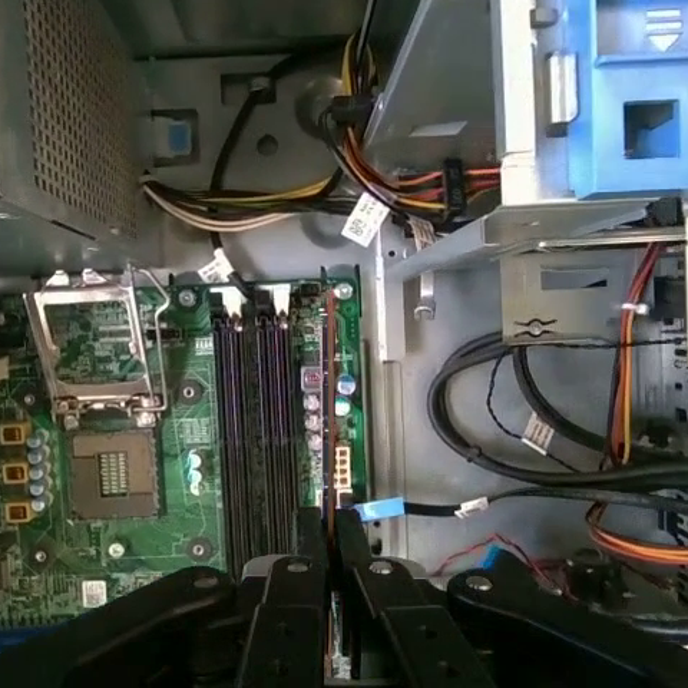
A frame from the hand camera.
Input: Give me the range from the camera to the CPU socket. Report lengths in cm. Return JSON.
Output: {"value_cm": 26.5}
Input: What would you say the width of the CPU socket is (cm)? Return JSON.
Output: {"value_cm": 3.9}
